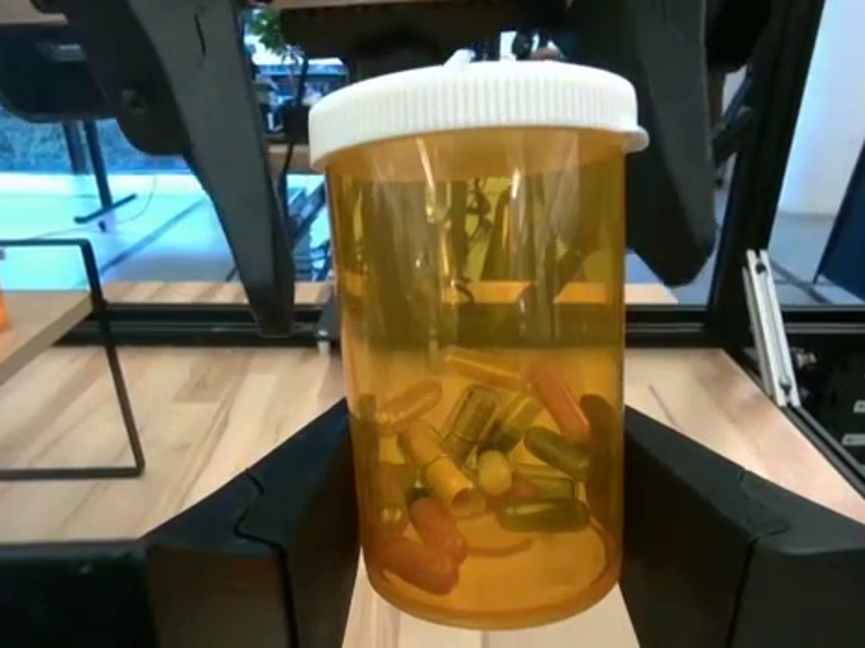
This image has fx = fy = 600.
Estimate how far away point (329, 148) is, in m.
0.08
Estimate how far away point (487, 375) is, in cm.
7.7
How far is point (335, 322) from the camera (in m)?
0.63
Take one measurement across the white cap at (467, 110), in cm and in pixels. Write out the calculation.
True span: about 4.4 cm
Edge pixels: (310, 119), (635, 102)
Apparent span = sqrt((635 - 310)^2 + (119 - 102)^2) = 325 px
